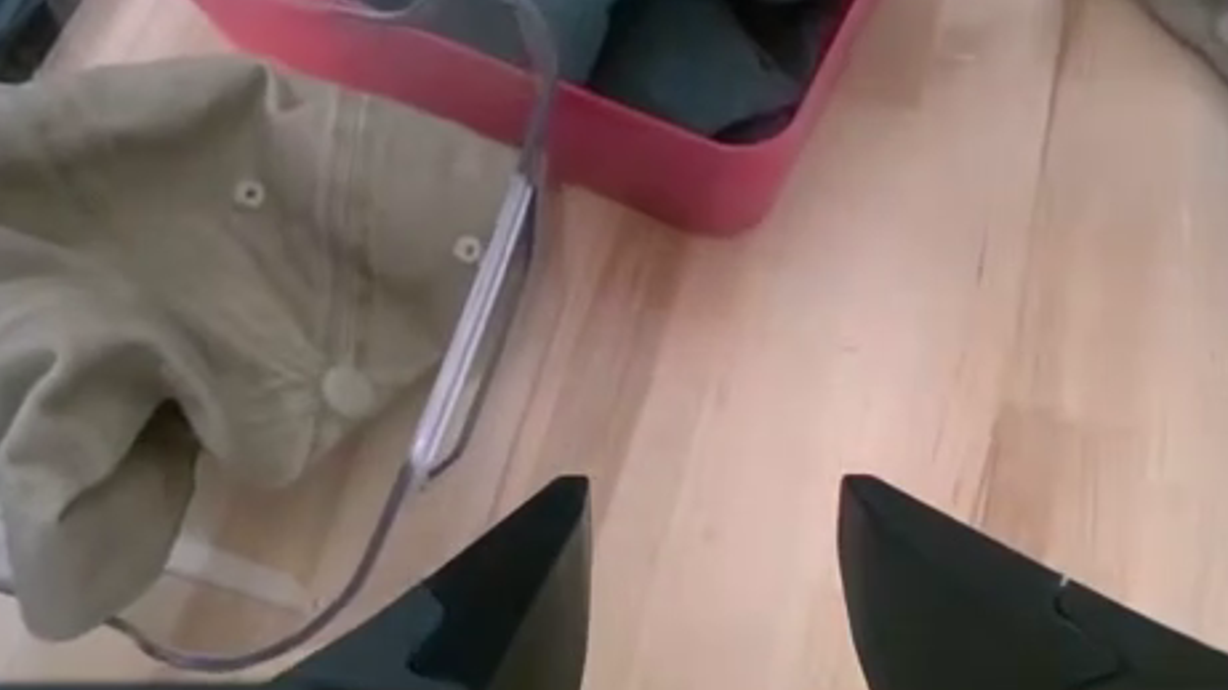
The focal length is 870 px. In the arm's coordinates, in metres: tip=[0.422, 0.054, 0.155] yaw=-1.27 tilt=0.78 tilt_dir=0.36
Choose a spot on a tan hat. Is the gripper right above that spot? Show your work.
Tan hat: at (129, 259)
Spot straight below the gripper: (709, 659)
Offset right in the image ≈ -0.145 m
Offset up in the image ≈ 0.087 m
Image right, in the arm's axes = (cos(yaw), sin(yaw)) = (cos(-1.27), sin(-1.27)) = (0.296, -0.955)
Image up, in the arm's axes = (-sin(yaw), cos(yaw)) = (0.955, 0.296)
Move = offset right × image right + offset up × image up = -0.145 × (0.296, -0.955) + 0.087 × (0.955, 0.296) = (0.040, 0.164) m
Goal = tip + move = (0.422, 0.054) + (0.040, 0.164) = (0.462, 0.218) m
Length of the move = √(0.040² + 0.164²) = 0.169 m
Lined up (within 0.02 m)? 0.169 ≥ 0.02, so no
